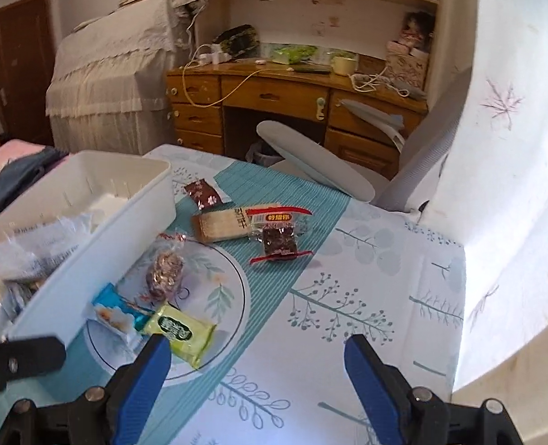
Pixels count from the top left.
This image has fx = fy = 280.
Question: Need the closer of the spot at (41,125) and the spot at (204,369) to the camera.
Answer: The spot at (204,369).

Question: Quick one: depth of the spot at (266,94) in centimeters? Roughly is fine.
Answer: 106 centimeters.

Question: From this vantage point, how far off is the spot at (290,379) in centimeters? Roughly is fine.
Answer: 23 centimeters.

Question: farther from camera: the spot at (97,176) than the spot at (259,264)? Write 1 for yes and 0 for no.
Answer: 1

